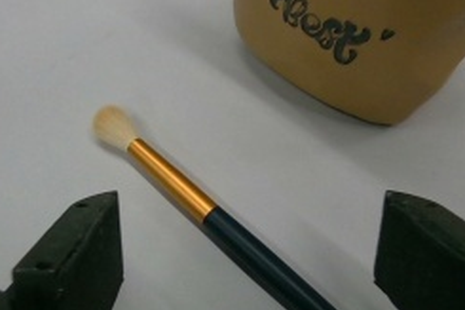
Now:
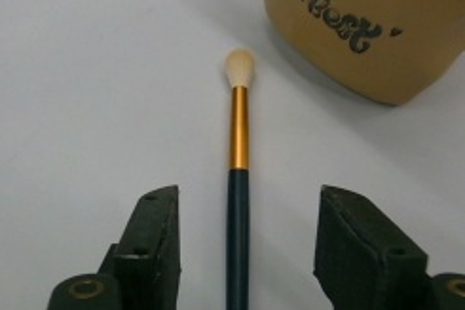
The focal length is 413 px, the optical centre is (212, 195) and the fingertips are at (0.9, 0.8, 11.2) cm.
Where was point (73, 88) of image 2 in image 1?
[18, 121]
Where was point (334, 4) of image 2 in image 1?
[313, 8]
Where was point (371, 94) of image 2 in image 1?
[361, 113]
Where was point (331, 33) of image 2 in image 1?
[311, 43]
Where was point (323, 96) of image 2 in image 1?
[308, 118]
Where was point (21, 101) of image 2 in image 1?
out of view
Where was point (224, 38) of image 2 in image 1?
[192, 62]
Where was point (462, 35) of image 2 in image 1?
out of view
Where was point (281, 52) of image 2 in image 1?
[256, 73]
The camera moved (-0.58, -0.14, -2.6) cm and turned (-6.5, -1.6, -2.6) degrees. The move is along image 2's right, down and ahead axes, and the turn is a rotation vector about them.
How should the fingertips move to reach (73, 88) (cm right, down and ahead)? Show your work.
In image 1: (18, 121)
Lens distortion: small
With the camera's turn undone = (18, 121) rotated by (6.5, 1.6, 2.6) degrees = (31, 64)
Disparity in x = 31 - 73 = -42 px
Pixels from centre = 31 - 212 = -181 px
Depth = (focal length × move right - pixels from centre × move ahead) / disparity = (413 × (-0.58) - (-181) × (-2.6)) / (-42) = (-239.54 - 470.6) / (-42) = -710.14 / (-42) = 16.9 cm
Right of the camera = (x - centre x) × depth / focal length = (73 - 212) × 16.9 / 413 = -5.7 cm
Down from the camera = (y - centre y) × depth / focal length = (88 - 195) × 16.9 / 413 = -4.4 cm
Offset = (right, down, depth) - fingertips = (-5.7, -4.4, 16.9) - (0.9, 0.8, 11.2) = (-6.6, -5.2, 5.7) cm
Would closing now pinch that exact spot? no
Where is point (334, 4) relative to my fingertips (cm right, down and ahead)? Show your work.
In image 1: (313, 8)
Lens distortion: small
With the camera's turn undone = (313, 8) rotated by (6.5, 1.6, 2.6) degrees = (342, -48)
Disparity in y = -48 - 4 = -52 px
Pixels from centre = -48 - 195 = -243 px
Depth = (focal length × move down - pixels from centre × move ahead) / disparity = (413 × (-0.14) - (-243) × (-2.6)) / (-52) = (-57.82 - 631.8) / (-52) = -689.62 / (-52) = 13.3 cm
Right of the camera = (x - centre x) × depth / focal length = (334 - 212) × 13.3 / 413 = 3.9 cm
Down from the camera = (y - centre y) × depth / focal length = (4 - 195) × 13.3 / 413 = -6.2 cm
Offset = (right, down, depth) - fingertips = (3.9, -6.2, 13.3) - (0.9, 0.8, 11.2) = (3.0, -7.0, 2.1) cm
Would closing now pinch that exact spot? no
